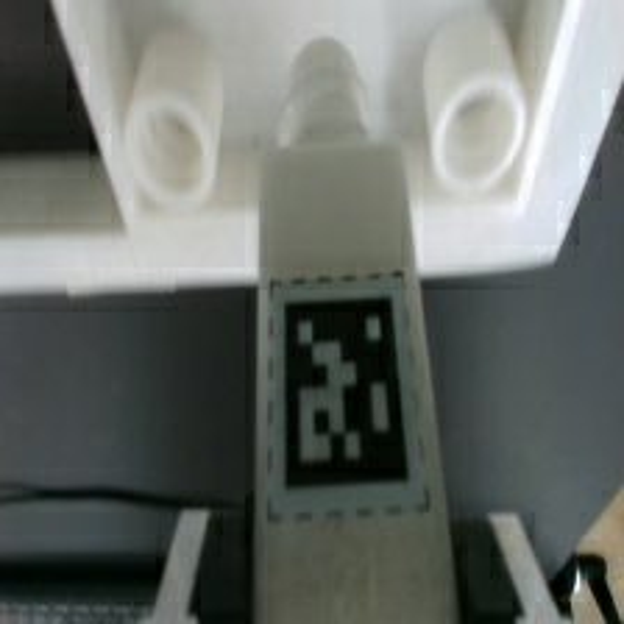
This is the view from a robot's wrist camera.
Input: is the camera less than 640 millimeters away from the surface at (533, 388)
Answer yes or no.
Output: Yes.
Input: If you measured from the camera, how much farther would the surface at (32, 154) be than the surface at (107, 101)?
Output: The gap is 46 millimeters.
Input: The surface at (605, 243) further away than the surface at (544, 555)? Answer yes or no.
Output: No.
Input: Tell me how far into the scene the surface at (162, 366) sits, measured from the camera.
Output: Depth: 284 millimeters.
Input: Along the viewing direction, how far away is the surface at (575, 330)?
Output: 271 millimeters.
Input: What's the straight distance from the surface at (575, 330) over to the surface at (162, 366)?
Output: About 258 millimeters.
